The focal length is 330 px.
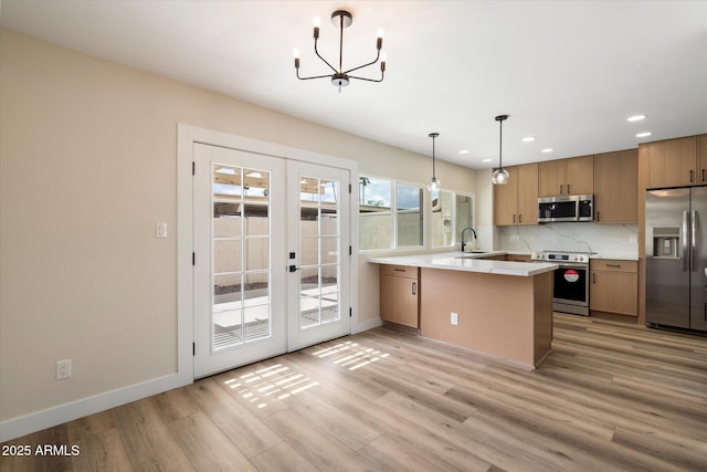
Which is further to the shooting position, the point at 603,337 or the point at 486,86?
the point at 603,337

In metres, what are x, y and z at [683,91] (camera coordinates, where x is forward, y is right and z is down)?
(2.85, 2.82, -1.24)

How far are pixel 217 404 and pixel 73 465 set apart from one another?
821mm

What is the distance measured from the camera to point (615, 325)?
4.48 metres

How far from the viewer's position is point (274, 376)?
290 centimetres

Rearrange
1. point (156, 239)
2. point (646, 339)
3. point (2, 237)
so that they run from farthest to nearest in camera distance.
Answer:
point (646, 339) → point (156, 239) → point (2, 237)

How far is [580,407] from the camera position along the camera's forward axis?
2387mm

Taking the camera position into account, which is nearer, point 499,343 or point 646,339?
point 499,343

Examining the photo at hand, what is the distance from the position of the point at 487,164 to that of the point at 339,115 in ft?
11.5

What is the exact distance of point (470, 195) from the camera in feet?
20.5

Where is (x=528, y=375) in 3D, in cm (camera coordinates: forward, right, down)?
(292, 153, 122)

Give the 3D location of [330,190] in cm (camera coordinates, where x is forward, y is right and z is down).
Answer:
(384, -26, -52)

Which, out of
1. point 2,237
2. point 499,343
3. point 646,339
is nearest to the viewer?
point 2,237

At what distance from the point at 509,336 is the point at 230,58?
3.34m

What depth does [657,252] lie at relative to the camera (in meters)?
4.27

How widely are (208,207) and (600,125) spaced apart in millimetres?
4223

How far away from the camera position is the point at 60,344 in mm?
2203

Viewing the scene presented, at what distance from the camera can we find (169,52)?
2283 millimetres

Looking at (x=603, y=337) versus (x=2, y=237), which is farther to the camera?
(x=603, y=337)

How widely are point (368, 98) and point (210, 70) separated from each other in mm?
1331

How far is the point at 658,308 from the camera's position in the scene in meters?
4.26

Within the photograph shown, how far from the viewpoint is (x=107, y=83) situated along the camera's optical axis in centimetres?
240

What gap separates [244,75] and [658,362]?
4.57m
